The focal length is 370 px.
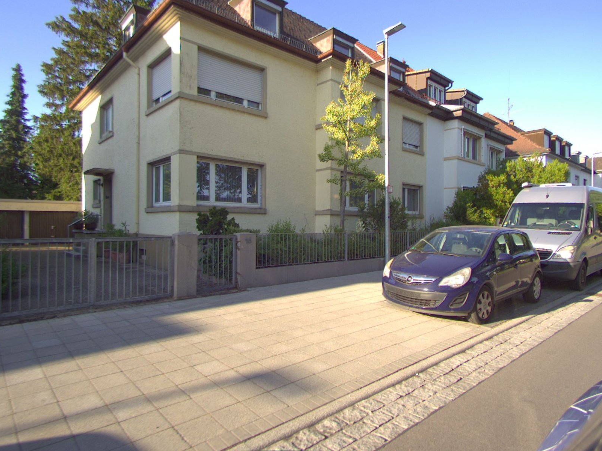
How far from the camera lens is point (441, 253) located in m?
6.37

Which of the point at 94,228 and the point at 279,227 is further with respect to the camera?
the point at 94,228

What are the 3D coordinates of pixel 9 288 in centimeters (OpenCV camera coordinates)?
(-534, 112, 661)

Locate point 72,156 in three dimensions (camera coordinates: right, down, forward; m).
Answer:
(-18.13, -5.28, 28.71)

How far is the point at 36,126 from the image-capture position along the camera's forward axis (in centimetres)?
3052

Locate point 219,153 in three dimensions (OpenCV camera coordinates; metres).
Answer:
(-2.39, -2.02, 10.84)

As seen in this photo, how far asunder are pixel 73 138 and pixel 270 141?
21320 mm

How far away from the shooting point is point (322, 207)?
13.5m

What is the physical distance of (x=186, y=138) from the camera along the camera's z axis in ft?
33.4

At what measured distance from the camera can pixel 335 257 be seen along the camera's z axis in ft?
33.8

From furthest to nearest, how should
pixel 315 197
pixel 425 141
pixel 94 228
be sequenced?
pixel 425 141
pixel 94 228
pixel 315 197

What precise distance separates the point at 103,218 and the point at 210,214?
892 centimetres

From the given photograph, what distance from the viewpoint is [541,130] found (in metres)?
35.3

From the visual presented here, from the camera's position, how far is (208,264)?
8696mm

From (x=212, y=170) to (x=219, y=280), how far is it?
4.35m

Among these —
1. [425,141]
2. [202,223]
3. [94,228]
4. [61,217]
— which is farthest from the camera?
[61,217]

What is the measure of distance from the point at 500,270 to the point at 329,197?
7.53 m

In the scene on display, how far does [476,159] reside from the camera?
21256mm

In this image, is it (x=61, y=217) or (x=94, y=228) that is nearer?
(x=94, y=228)

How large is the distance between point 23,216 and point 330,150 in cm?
1795

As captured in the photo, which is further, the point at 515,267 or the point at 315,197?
the point at 315,197

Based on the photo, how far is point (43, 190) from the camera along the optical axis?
2939cm

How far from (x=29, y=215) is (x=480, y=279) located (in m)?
23.0
